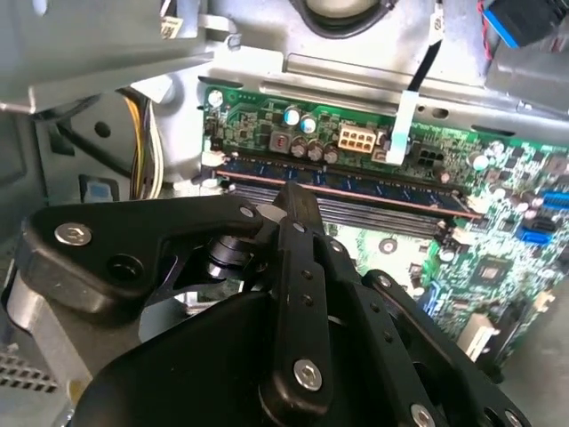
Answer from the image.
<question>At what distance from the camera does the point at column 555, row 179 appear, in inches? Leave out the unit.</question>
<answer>7.9</answer>
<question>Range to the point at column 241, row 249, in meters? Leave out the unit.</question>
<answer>0.105</answer>
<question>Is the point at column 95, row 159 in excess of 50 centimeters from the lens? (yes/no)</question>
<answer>No</answer>
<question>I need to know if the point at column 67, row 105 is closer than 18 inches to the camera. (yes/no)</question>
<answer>Yes</answer>
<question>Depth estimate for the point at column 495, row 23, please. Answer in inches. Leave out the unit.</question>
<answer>5.8</answer>
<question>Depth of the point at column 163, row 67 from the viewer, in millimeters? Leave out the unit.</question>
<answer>118</answer>
